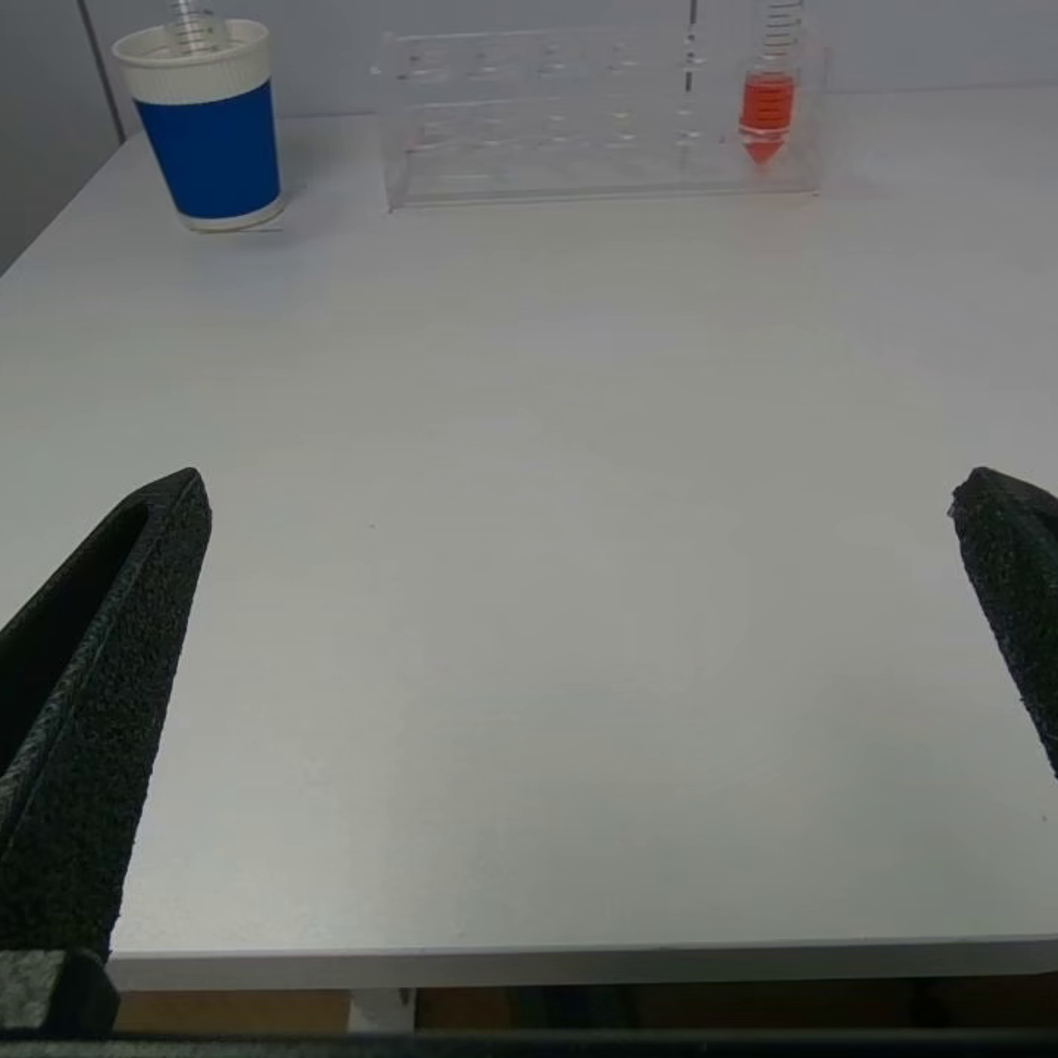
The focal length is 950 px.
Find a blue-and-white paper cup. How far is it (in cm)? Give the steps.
Position in the image: (202, 93)
Opposite edges: (146, 133), (274, 120)
Span in the image = √((274 - 146)² + (133 - 120)²) = 129 px
Real span ≈ 6.7 cm
Distance from the camera = focal length · real span / span in the image = 950 · 6.7 / 129 = 49.3 cm
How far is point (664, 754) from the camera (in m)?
0.253
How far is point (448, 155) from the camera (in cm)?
54.3
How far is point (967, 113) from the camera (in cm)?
60.7
